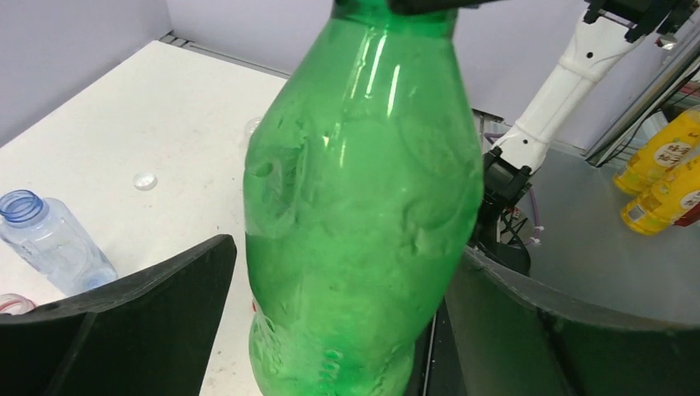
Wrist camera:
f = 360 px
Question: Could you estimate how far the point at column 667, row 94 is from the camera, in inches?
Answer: 25.3in, roughly.

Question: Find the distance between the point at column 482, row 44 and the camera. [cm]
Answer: Close to 70.5cm.

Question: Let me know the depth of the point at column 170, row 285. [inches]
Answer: 3.6in from the camera.

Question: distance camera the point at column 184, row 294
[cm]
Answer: Approximately 9.7cm.

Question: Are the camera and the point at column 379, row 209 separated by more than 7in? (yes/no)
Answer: no

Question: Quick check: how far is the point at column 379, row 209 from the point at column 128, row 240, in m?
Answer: They're about 0.536m apart.

